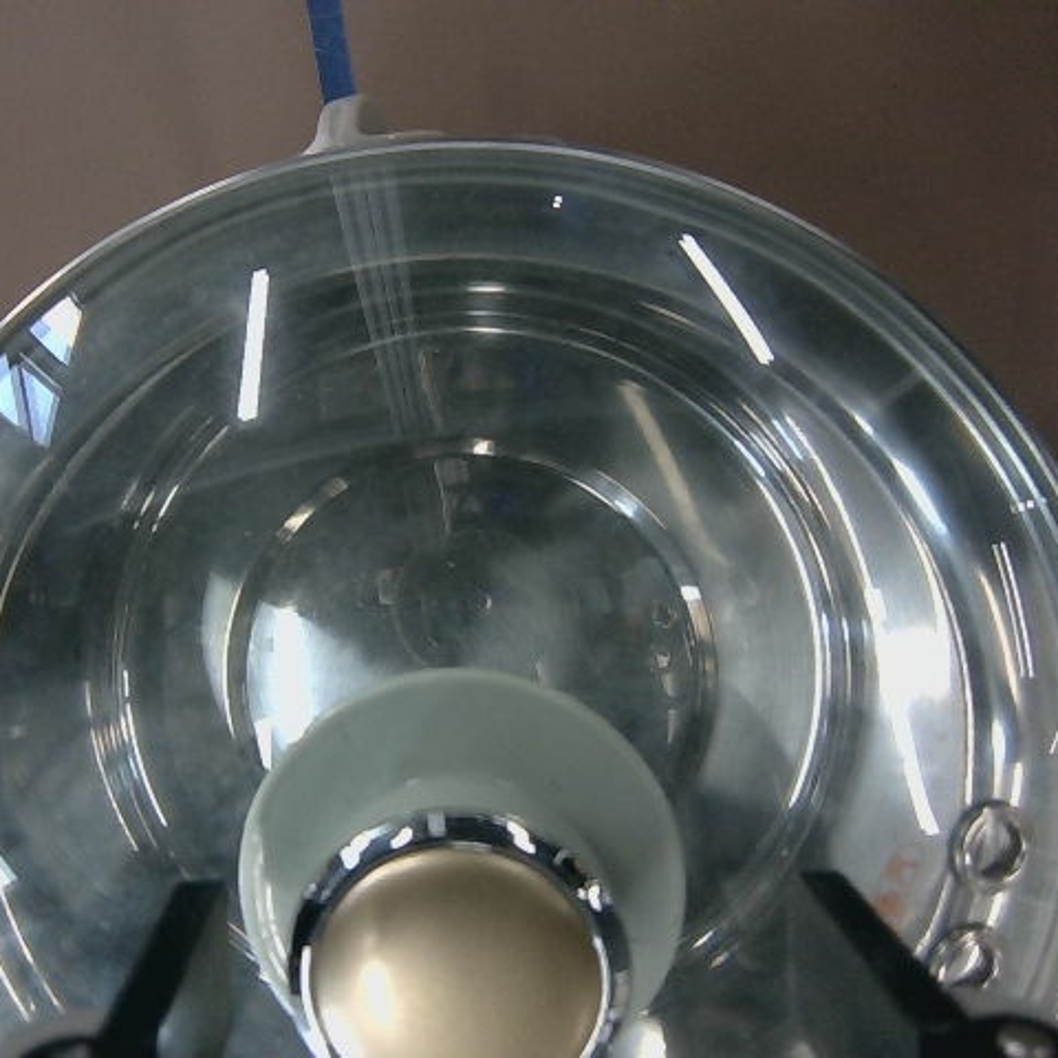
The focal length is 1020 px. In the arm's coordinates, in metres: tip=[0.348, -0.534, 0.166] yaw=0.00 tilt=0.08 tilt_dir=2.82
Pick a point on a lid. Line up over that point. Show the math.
Lid: pixel (825, 549)
Spot straight below the gripper: (503, 905)
Offset right in the picture ≈ 0.076 m
Offset up in the picture ≈ 0.047 m
Picture right, in the arm's axes = (cos(yaw), sin(yaw)) = (cos(0.00), sin(0.00)) = (1.000, 0.000)
Picture up, in the arm's axes = (-sin(yaw), cos(yaw)) = (0.000, 1.000)
Move = offset right × picture right + offset up × picture up = 0.076 × (1.000, 0.000) + 0.047 × (0.000, 1.000) = (0.076, 0.047) m
Goal = tip + move = (0.348, -0.534) + (0.076, 0.047) = (0.424, -0.487) m
Distance to move = √(0.076² + 0.047²) = 0.089 m
Lined up before moving (within 0.02 m)? 0.089 ≥ 0.02, so no
